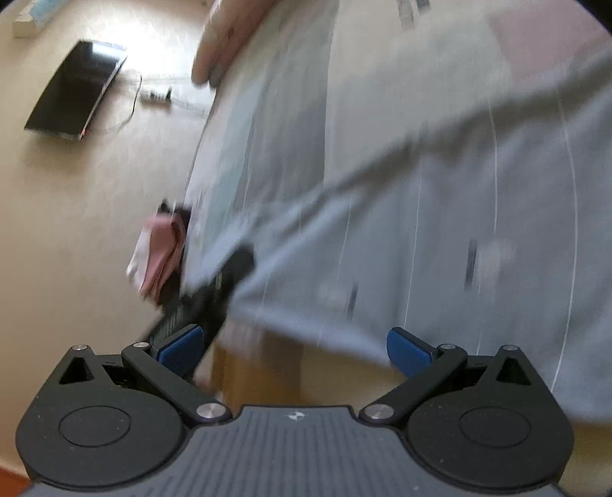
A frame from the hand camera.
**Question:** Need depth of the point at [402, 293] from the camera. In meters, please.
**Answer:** Around 0.147 meters

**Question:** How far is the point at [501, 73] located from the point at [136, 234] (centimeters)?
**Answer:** Around 161.3 centimeters

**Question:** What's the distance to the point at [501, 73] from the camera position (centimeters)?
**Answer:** Around 10.2 centimeters

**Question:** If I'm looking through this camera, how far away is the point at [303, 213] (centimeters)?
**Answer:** Around 25.0 centimeters

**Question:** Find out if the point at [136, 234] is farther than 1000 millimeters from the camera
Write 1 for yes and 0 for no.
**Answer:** 1

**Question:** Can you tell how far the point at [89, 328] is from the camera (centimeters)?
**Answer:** Around 118.8 centimeters

